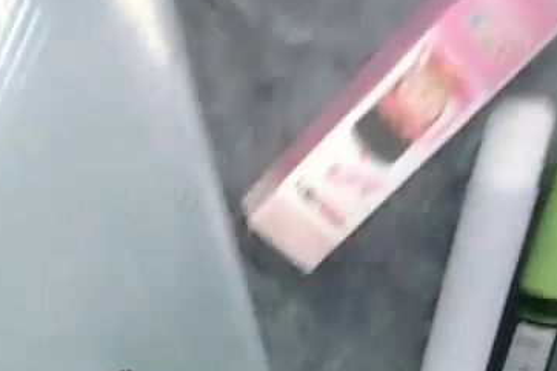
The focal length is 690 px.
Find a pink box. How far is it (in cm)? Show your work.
Location: (473, 36)
Opposite edges: (367, 64), (444, 142)
Apparent size = √((444 - 367)² + (142 - 64)²) = 110 px
True size ≈ 2.0 cm
Depth = focal length × true size / apparent size = 690 × 2.0 / 110 = 12.5 cm
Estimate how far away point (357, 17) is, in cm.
12.6
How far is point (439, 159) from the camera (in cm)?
13.6
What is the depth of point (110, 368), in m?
0.152
